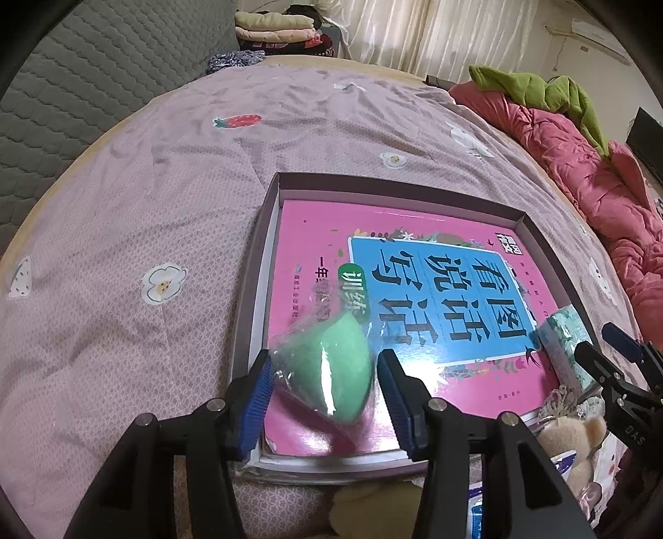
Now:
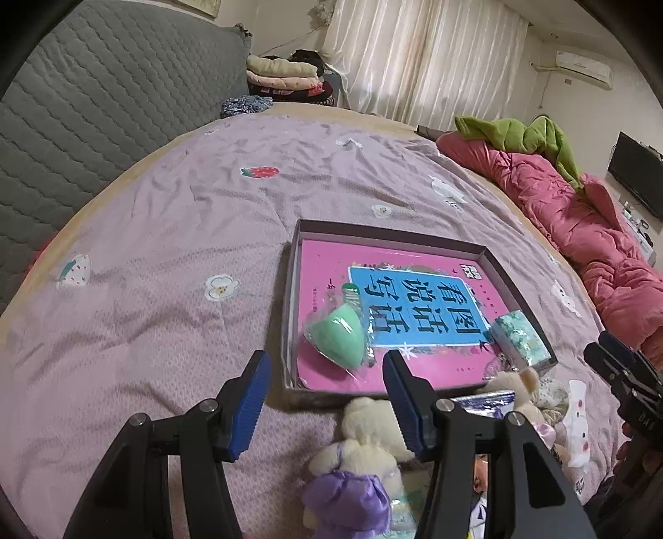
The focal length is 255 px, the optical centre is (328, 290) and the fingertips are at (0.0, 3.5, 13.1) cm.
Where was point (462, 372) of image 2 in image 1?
[504, 399]
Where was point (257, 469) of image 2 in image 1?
out of view
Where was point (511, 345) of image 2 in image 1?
[565, 358]
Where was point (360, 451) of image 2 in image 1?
out of view
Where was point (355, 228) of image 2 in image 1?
[357, 181]
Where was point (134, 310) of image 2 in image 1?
[67, 325]
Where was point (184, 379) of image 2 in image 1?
[117, 426]
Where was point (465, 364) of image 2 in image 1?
[509, 387]
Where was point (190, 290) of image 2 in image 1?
[123, 292]
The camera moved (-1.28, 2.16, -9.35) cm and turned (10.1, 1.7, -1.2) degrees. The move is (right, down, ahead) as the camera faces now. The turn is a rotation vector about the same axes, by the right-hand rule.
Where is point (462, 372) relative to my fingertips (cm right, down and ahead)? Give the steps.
Same point in image 1: (504, 399)
Lens distortion: too large to triangulate
Estimated depth ≈ 21.7 cm
Right of the camera ≈ 13.1 cm
Down from the camera ≈ 8.1 cm
Offset = (right, down, depth) - fingertips = (13.1, 8.1, 21.7) - (0.0, 3.5, 13.1) = (13.1, 4.6, 8.6) cm
Between the fingers? no
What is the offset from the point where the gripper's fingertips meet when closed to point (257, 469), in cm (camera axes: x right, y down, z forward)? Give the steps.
Same point in image 1: out of view, so can't triangulate
Estimated depth ≈ 13.6 cm
Right of the camera ≈ -4.8 cm
Down from the camera ≈ 12.2 cm
Offset = (right, down, depth) - fingertips = (-4.8, 12.2, 13.6) - (0.0, 3.5, 13.1) = (-4.8, 8.7, 0.5) cm
Between the fingers? no
